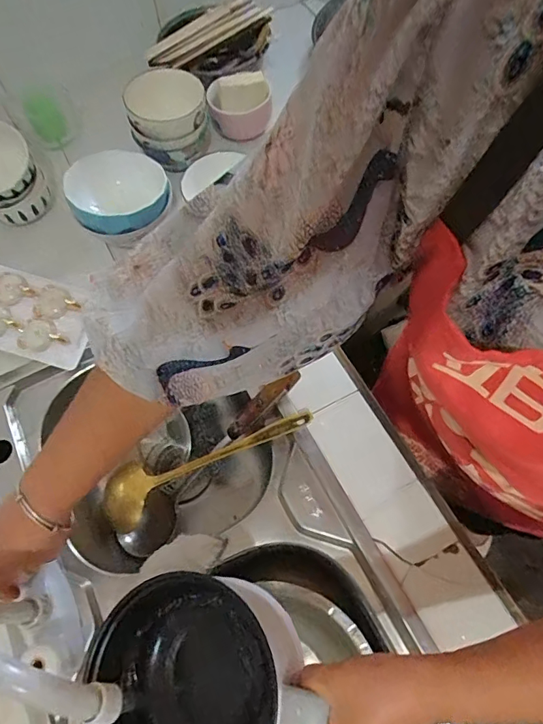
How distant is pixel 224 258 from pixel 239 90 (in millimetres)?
581

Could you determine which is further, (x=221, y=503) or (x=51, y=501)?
(x=221, y=503)

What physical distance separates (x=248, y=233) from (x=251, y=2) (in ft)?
2.625

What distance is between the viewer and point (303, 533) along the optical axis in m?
0.555

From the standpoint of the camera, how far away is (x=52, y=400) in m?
0.639

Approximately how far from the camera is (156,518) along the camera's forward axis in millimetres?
673

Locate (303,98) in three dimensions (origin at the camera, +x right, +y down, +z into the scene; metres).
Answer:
(0.017, -0.146, 0.257)

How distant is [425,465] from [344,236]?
0.514m

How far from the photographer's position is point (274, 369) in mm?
390

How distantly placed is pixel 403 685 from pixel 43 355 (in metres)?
0.564

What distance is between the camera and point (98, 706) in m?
0.298

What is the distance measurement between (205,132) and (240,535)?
610mm

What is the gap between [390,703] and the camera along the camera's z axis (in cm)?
32.7

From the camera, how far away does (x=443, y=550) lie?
532mm

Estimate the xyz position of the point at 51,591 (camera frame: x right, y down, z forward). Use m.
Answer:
(-0.238, 0.248, 0.503)

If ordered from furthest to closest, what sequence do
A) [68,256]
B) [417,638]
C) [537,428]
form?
[68,256] > [417,638] > [537,428]

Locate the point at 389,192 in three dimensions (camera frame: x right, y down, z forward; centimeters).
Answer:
(6.4, -9.2, 25.3)

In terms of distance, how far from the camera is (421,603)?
0.504 m

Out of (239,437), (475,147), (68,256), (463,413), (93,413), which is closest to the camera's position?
(475,147)

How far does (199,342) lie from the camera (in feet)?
1.107

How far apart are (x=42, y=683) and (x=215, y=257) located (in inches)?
11.46

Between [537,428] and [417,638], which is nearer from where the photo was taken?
[537,428]

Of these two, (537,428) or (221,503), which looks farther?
(221,503)
